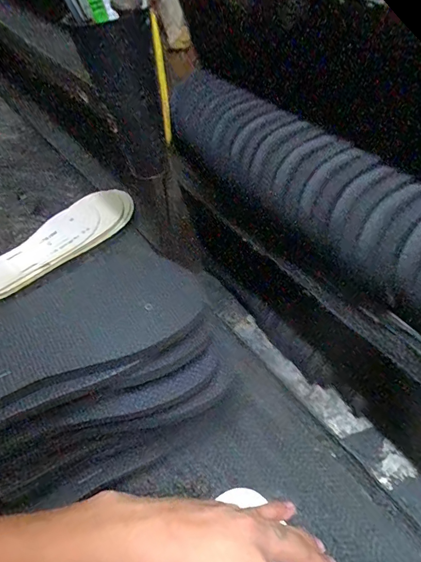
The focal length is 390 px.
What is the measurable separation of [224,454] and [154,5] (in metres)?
0.422

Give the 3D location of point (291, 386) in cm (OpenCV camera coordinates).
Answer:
(9.6, 12.4, 45.3)

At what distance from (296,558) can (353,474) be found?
0.145 metres

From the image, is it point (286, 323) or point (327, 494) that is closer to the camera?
point (327, 494)

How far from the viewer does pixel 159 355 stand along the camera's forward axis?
516mm

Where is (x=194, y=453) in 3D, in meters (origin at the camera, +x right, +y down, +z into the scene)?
(-0.017, 0.181, 0.405)

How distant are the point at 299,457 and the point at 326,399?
2.86 inches

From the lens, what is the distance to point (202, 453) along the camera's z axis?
0.407 m

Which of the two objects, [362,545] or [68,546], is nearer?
[68,546]

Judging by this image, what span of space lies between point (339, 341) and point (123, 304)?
11.10 inches

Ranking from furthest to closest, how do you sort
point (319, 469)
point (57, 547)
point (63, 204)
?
1. point (63, 204)
2. point (319, 469)
3. point (57, 547)

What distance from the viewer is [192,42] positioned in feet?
1.178

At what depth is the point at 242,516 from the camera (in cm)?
26.7

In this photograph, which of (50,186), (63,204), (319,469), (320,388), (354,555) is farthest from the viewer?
(63,204)

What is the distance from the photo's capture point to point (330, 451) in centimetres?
40.9

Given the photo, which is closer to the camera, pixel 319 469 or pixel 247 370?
pixel 319 469

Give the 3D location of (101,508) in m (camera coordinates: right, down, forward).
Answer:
(-0.072, 0.150, 0.256)

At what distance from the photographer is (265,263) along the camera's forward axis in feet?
1.630

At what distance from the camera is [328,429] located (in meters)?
0.422

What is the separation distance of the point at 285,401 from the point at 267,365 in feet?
0.157

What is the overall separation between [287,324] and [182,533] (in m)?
0.286

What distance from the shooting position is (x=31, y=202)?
0.631 m

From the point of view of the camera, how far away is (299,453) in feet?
1.343
